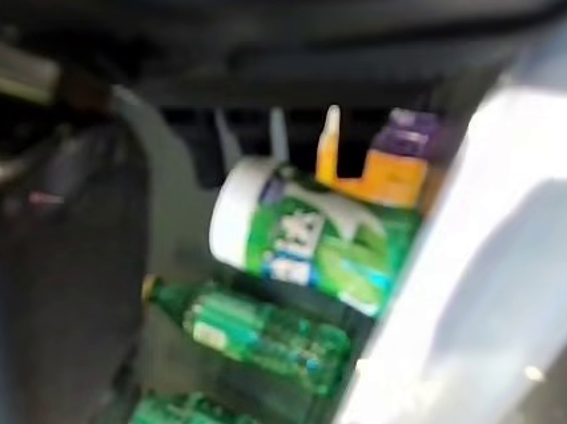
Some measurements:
Of the two, pixel column 446, row 362 and pixel column 495, row 110, the one nearest the camera is pixel column 495, row 110.
From where the picture was taken, pixel column 364, row 83 is about 7.0 cm away.
Of pixel column 144, row 283 and pixel column 148, row 81, the more distant from the viewpoint is pixel column 144, row 283.
A string stretched from pixel column 148, row 81 to pixel column 495, row 110 would measure 6.3 cm.
The distance between the lens and pixel column 113, row 293 is 7.9 cm.
The distance between the lens and pixel column 25, row 226 is 5.6 cm.
